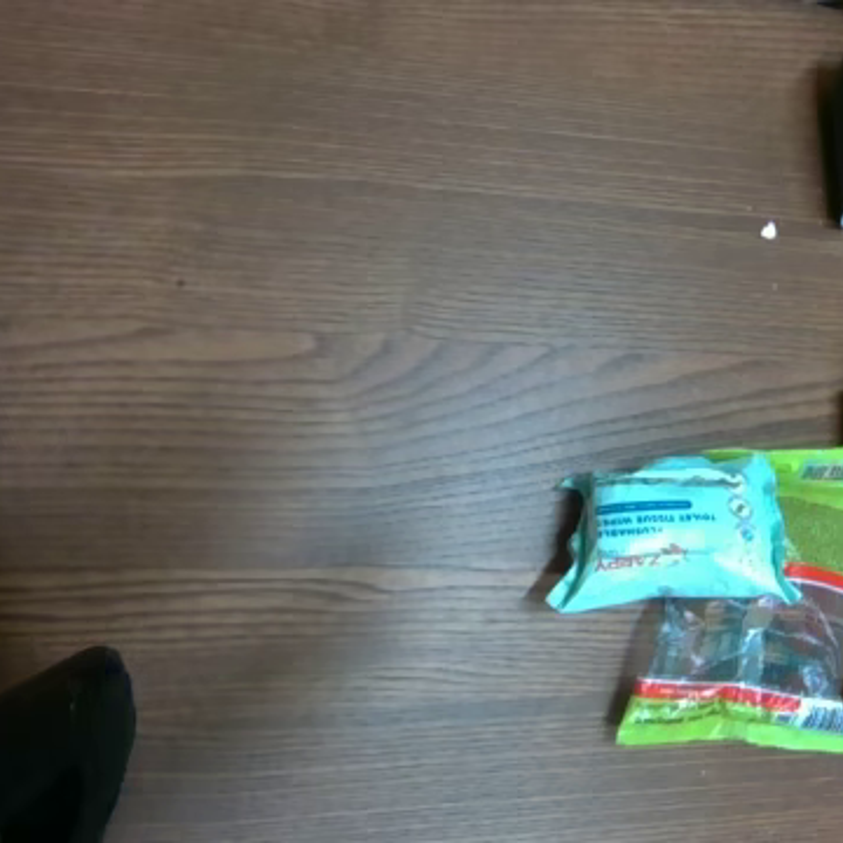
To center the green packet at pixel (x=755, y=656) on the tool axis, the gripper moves 5.0 inches to the right and 8.7 inches down.
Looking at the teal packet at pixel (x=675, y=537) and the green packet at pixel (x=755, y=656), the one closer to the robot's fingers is the teal packet.
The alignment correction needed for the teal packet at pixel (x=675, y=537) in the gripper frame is 3.1 inches to the right and 5.7 inches down.
